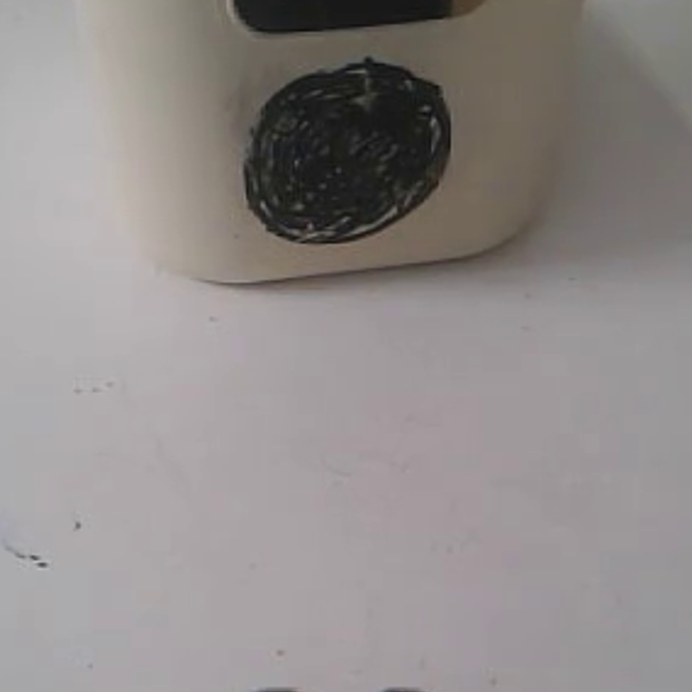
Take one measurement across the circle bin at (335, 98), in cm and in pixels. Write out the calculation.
True size ≈ 14.8 cm
Edge pixels: (103, 104), (564, 104)
Apparent size = 564 - 103 = 461 px
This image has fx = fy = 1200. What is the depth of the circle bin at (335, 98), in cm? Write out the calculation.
Distance = focal length · true size / apparent size = 1200 · 14.8 / 461 = 38.5 cm
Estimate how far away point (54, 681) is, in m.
0.288
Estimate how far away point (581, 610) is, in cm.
30.5
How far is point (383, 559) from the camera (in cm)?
31.9
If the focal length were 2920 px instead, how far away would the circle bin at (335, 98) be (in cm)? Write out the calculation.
Distance = focal length · true size / apparent size = 2920 · 14.8 / 461 = 93.7 cm
